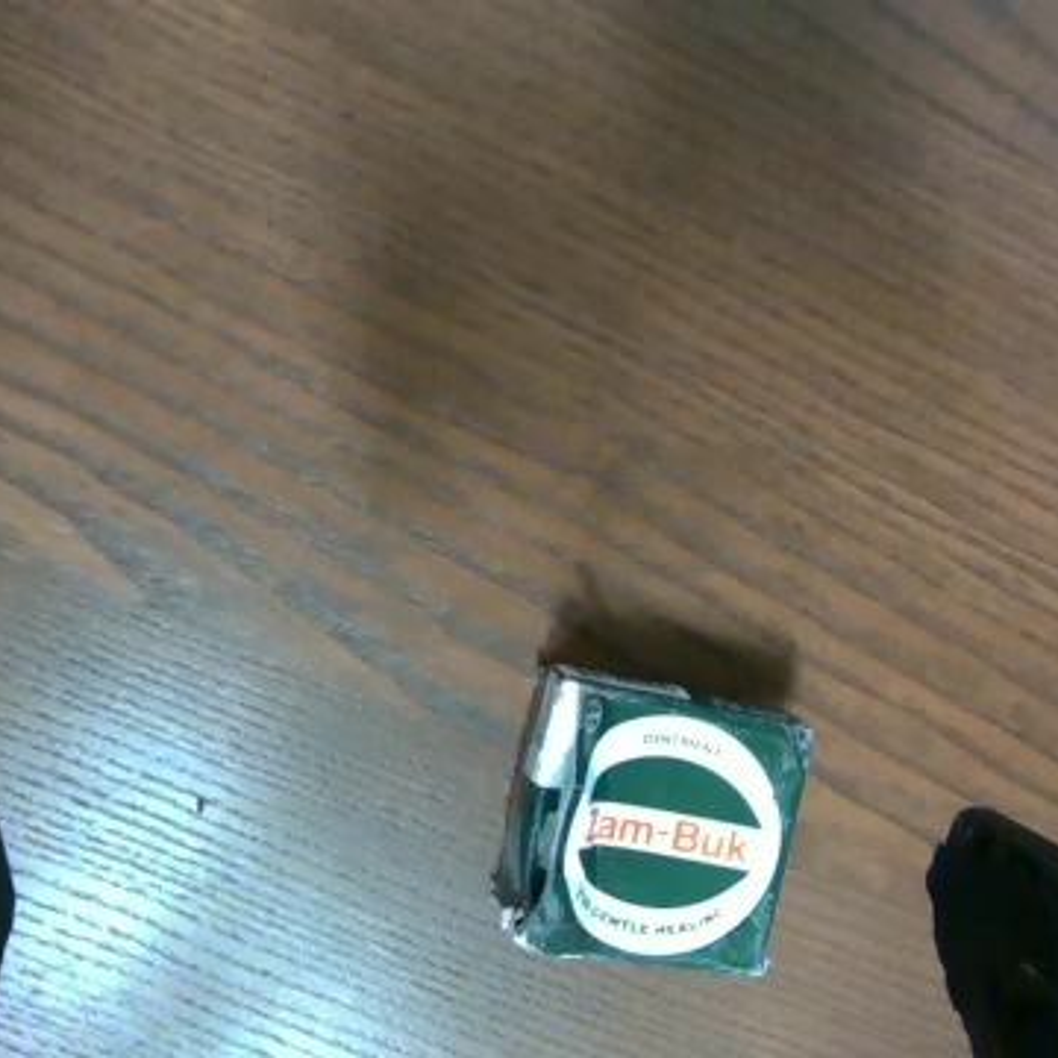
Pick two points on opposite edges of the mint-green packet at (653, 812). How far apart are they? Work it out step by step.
Actual size ~ 6.2 cm
Edge pixels: (623, 958), (679, 687)
Apparent size = sqrt((679 - 623)**2 + (958 - 687)**2) = 277 px
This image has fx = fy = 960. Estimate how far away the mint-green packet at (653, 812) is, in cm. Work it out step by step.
Distance from the camera = focal length * actual size / apparent size = 960 * 6.2 / 277 = 21.5 cm
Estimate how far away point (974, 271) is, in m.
0.245
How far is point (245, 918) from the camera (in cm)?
23.8
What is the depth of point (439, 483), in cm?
23.7
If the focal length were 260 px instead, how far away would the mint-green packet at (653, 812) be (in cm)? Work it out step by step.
Distance from the camera = focal length * actual size / apparent size = 260 * 6.2 / 277 = 5.8 cm
